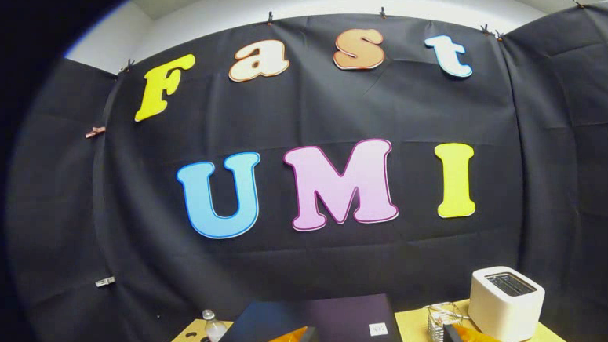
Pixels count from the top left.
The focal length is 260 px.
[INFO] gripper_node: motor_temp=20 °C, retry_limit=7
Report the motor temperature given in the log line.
20 °C
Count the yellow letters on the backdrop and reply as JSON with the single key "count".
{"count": 2}
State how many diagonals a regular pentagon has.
A regular pentagon has five diagonals.
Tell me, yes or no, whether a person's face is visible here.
No, there is no face in view.
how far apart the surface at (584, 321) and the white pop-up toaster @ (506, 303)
28.7 inches
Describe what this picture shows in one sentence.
A wide-angle view shows large colourful letters on a black cloth backdrop, with a white toaster-like appliance, a dark flat object and a few small items along the bottom.
